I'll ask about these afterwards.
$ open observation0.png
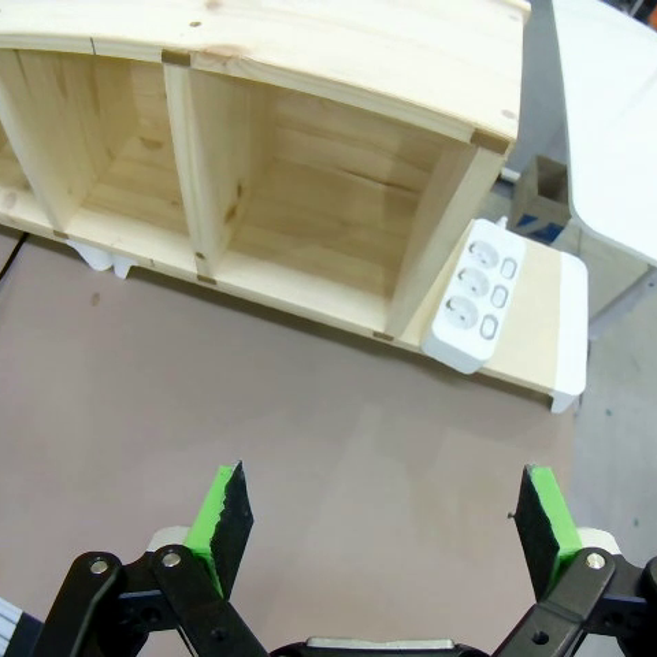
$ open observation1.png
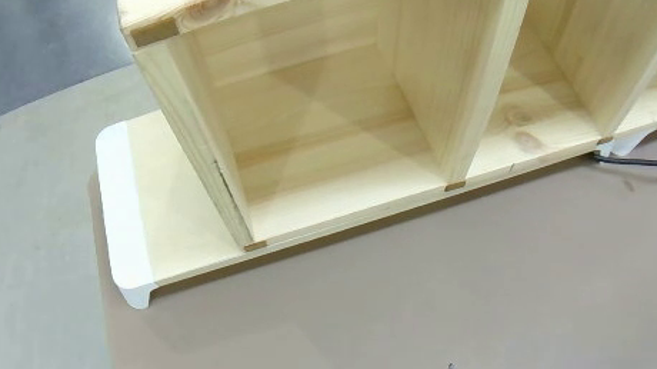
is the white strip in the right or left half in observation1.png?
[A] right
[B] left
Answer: B
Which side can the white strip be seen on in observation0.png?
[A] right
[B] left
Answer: A
